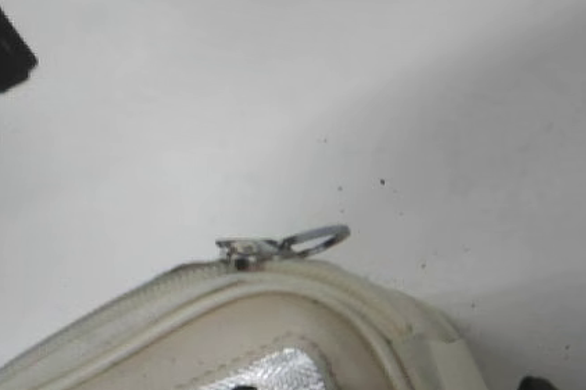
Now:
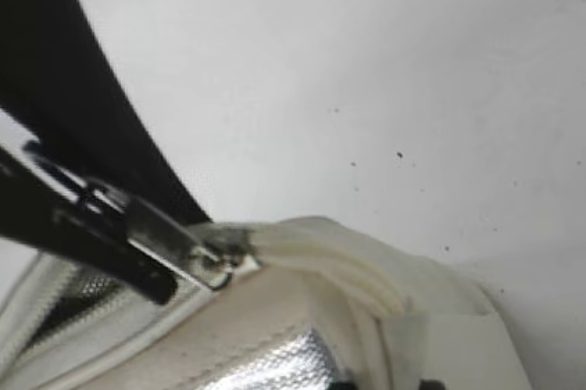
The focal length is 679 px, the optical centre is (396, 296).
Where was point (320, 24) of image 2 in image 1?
[313, 62]
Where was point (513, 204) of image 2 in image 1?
[482, 231]
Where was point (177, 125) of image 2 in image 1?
[174, 146]
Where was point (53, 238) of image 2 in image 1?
moved
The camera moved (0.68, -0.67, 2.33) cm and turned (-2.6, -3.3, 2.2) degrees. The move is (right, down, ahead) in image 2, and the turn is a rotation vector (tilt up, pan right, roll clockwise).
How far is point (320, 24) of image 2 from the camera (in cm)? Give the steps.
In image 1: (313, 62)
Lens distortion: small
With the camera's turn undone = (313, 62) rotated by (2.6, 3.3, -2.2) degrees = (342, 31)
Disparity in x = 342 - 320 = 22 px
Pixels from centre = 342 - 396 = -54 px
Depth = (focal length * move right - pixels from centre * move ahead) / disparity = (679 * 0.68 - (-54) * 2.33) / 22 = (461.72 - (-125.82)) / 22 = 587.54 / 22 = 26.7 cm
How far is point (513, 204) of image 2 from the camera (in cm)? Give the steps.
In image 1: (482, 231)
Lens distortion: small
With the camera's turn undone = (482, 231) rotated by (2.6, 3.3, -2.2) degrees = (519, 195)
Disparity in y = 195 - 204 = -9 px, too small to triangulate
Depth by eye: about 23.6 cm
